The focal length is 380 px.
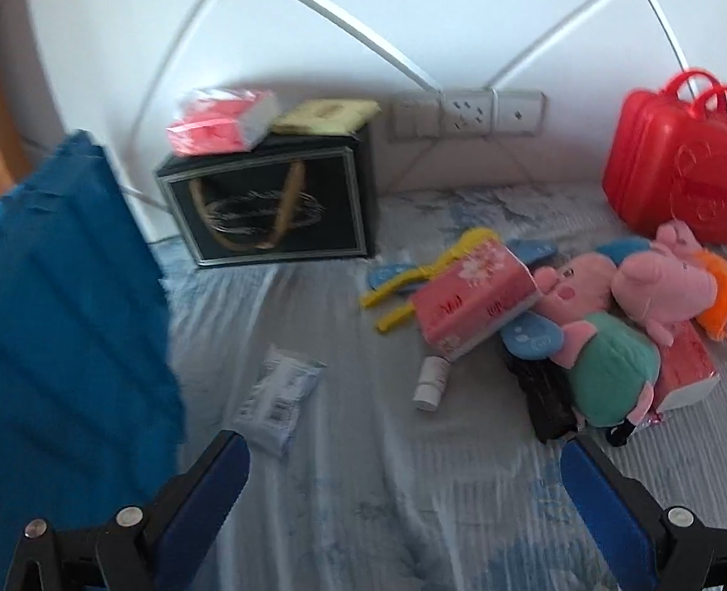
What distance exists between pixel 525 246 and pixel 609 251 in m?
0.125

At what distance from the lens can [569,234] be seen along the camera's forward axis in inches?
20.80

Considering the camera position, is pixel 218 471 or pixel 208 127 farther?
pixel 208 127

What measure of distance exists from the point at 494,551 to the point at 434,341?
207 millimetres

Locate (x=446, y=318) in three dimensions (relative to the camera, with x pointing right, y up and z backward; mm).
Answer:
(79, -22, -357)

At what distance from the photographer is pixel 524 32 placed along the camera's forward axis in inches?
17.57

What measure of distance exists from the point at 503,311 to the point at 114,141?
0.649m

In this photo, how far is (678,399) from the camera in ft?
0.963

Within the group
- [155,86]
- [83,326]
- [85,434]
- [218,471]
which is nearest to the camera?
[218,471]

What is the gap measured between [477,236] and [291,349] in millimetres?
268

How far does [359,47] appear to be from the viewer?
46.9cm

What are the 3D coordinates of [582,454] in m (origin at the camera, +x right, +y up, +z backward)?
(0.060, -0.043, -0.086)

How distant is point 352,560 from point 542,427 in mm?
218

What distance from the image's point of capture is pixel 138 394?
9.48 inches

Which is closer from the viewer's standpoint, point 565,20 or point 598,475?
point 598,475

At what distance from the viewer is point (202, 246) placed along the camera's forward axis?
1.755 feet

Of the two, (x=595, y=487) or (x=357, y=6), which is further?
(x=357, y=6)

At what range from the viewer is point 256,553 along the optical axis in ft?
0.925

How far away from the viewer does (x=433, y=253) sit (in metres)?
0.528

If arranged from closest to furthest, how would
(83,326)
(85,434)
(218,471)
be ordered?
1. (218,471)
2. (85,434)
3. (83,326)

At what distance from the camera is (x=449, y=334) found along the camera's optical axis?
35.9cm

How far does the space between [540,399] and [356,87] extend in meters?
0.486

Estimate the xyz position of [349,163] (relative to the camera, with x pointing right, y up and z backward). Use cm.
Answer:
(-1.9, 15.3, -42.8)
